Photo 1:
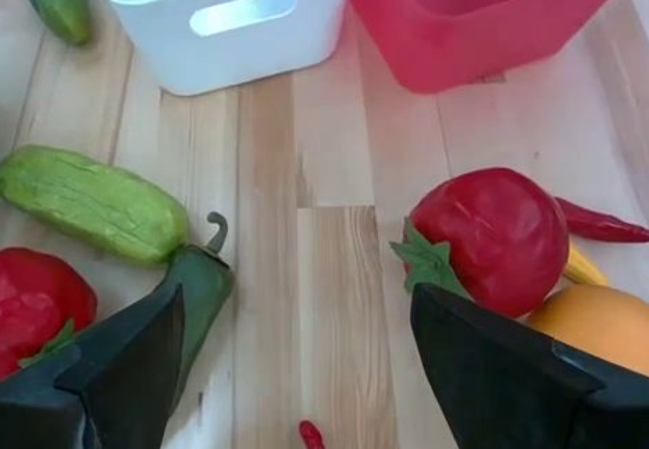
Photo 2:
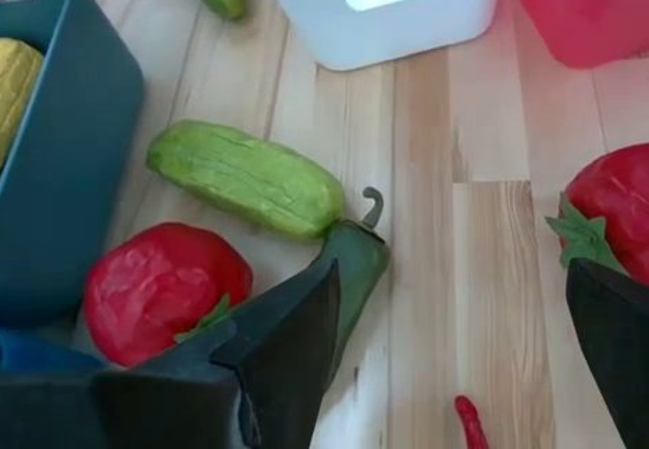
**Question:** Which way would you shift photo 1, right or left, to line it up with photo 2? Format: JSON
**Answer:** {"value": "right"}

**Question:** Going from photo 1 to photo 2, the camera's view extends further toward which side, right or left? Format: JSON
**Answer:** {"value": "left"}

